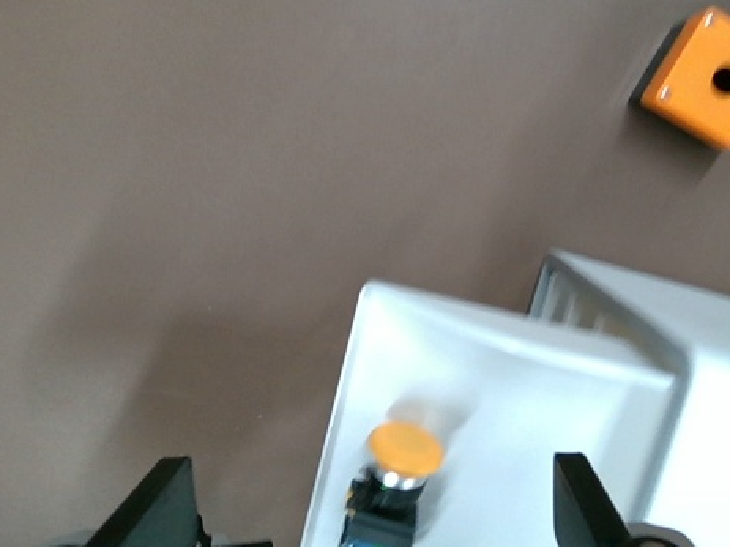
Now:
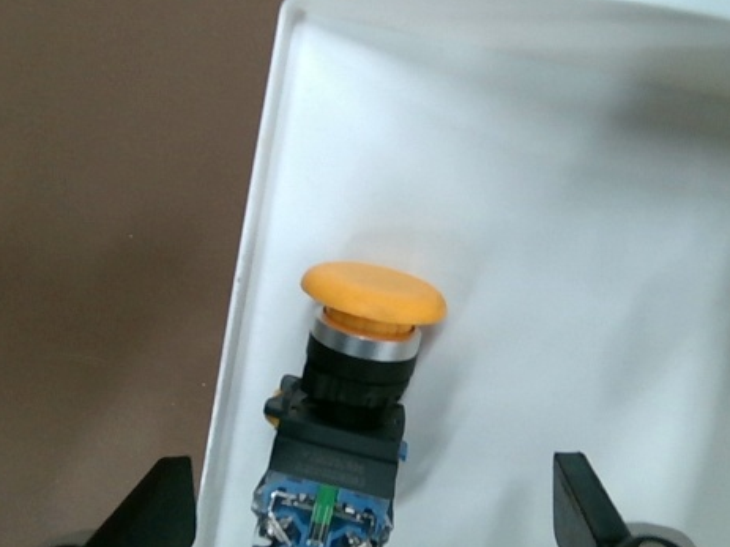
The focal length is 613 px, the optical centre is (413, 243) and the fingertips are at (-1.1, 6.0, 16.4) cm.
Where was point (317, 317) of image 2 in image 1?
[374, 462]
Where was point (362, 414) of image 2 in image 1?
[396, 511]
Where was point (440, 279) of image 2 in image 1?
[439, 431]
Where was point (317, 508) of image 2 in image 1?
out of view
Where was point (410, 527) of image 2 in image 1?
out of view
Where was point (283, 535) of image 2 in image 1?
out of view
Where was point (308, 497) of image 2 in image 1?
out of view
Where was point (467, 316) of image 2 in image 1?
[454, 449]
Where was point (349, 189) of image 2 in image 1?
[392, 385]
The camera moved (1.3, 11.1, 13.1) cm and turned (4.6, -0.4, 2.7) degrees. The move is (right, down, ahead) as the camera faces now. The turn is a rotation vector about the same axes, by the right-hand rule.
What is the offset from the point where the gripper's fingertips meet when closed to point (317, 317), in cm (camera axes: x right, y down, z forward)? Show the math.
Match in image 1: (374, 462)
Lens distortion: small
Without the rotation = (374, 462) rotated by (-4.6, 0.4, -2.7) degrees = (389, 521)
Disparity in y = 521 - 317 = 204 px
Pixels from centre = 521 - 243 = 278 px
Depth = (focal length · move down - pixels from centre · move ahead) / disparity = (613 · 11.1 - 278 · 13.1) / 204 = (6804.3 - 3641.8) / 204 = 3162.5 / 204 = 15.5 cm
Right of the camera = (x - centre x) · depth / focal length = (317 - 413) · 15.5 / 613 = -2.4 cm
Down from the camera = (y - centre y) · depth / focal length = (317 - 243) · 15.5 / 613 = 1.9 cm
Offset = (right, down, depth) - fingertips = (-2.4, 1.9, 15.5) - (-1.1, 6.0, 16.4) = (-1.3, -4.1, -0.9) cm
Between the fingers? no
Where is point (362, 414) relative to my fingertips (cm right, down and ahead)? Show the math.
Match in image 1: (396, 511)
Lens distortion: small
Without the rotation = (396, 511) rotated by (-4.6, 0.4, -2.7) degrees = (414, 572)
Disparity in y = 572 - 414 = 158 px
Pixels from centre = 572 - 243 = 329 px
Depth = (focal length · move down - pixels from centre · move ahead) / disparity = (613 · 11.1 - 329 · 13.1) / 158 = (6804.3 - 4309.9) / 158 = 2494.4 / 158 = 15.8 cm
Right of the camera = (x - centre x) · depth / focal length = (362 - 413) · 15.8 / 613 = -1.3 cm
Down from the camera = (y - centre y) · depth / focal length = (414 - 243) · 15.8 / 613 = 4.4 cm
Offset = (right, down, depth) - fingertips = (-1.3, 4.4, 15.8) - (-1.1, 6.0, 16.4) = (-0.2, -1.6, -0.6) cm
Between the fingers? maybe
